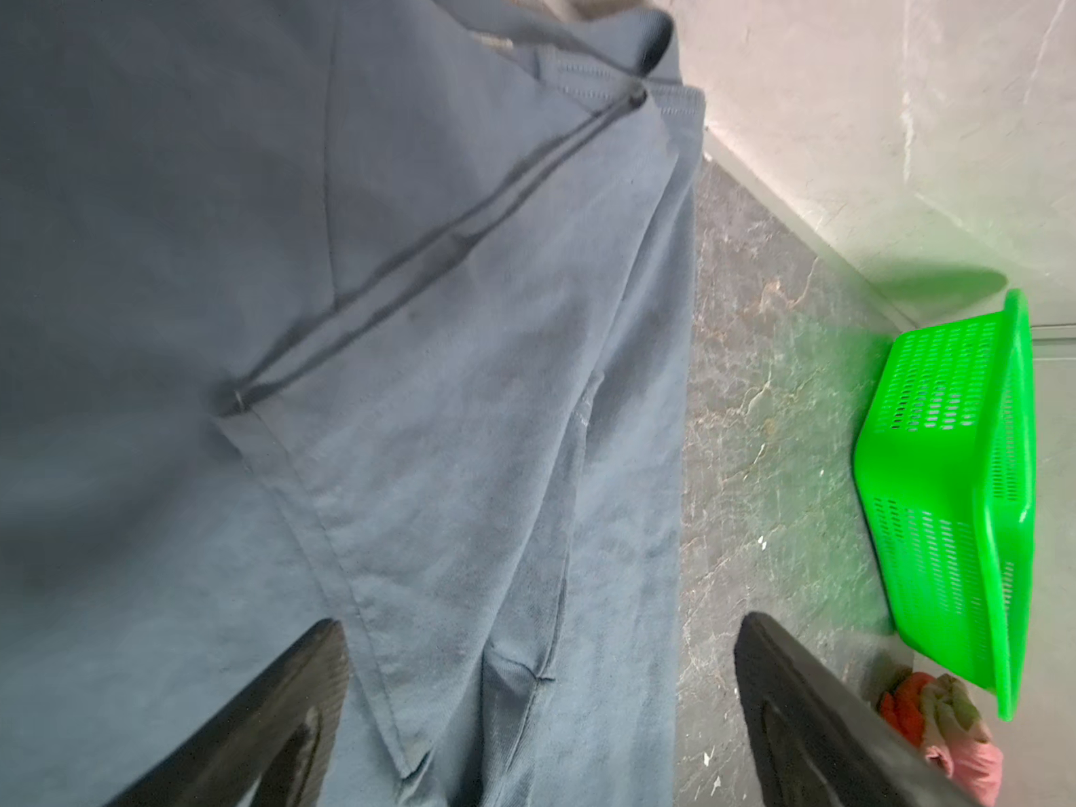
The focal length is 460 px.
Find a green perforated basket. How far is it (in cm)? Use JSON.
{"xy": [943, 494], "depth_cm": 35.5}
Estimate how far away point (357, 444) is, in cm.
13.6
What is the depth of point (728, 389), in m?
0.28
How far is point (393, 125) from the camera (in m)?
0.14
